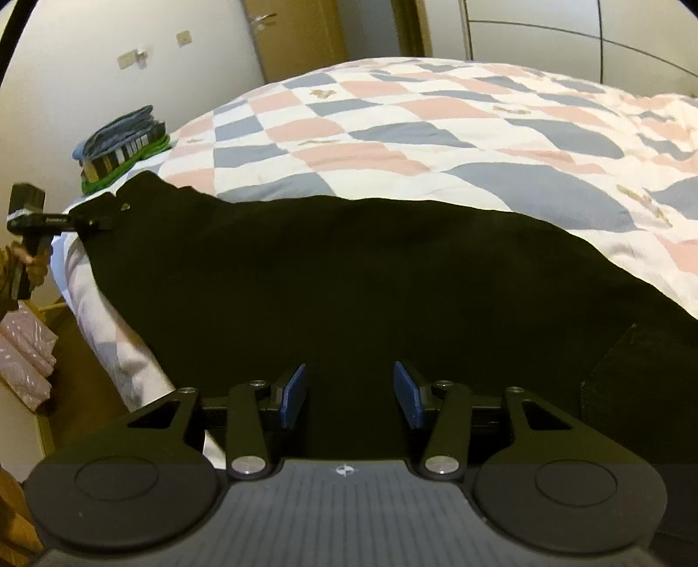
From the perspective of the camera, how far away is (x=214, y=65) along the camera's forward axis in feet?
5.09

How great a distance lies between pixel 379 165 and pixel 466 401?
33.0cm

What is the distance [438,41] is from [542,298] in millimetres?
2257

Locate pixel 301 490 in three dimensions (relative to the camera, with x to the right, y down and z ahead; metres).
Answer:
(-0.008, 0.034, 0.049)

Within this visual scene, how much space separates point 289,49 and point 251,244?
7.573ft

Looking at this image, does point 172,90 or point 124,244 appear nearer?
point 124,244

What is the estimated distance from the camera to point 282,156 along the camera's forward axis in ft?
1.45

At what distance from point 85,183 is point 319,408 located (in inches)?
35.04

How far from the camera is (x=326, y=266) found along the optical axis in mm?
212

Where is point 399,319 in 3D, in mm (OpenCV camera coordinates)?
(28, 12, 172)

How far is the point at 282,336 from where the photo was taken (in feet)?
0.59

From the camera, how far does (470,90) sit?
60.6 cm

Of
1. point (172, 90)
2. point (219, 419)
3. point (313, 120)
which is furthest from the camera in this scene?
point (172, 90)

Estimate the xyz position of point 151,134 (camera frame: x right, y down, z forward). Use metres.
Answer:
(-0.515, -0.426, 0.666)

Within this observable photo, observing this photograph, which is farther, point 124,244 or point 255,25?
point 255,25

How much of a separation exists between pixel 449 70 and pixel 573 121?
0.55m

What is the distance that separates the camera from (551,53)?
1208 mm

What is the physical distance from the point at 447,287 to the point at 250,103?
900 mm

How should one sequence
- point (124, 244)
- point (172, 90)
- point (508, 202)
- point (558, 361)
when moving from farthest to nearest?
1. point (172, 90)
2. point (124, 244)
3. point (508, 202)
4. point (558, 361)

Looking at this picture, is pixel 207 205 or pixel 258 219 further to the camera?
pixel 207 205

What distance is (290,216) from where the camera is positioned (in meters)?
0.26

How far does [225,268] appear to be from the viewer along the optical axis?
23.3 centimetres

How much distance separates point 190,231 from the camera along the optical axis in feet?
0.95
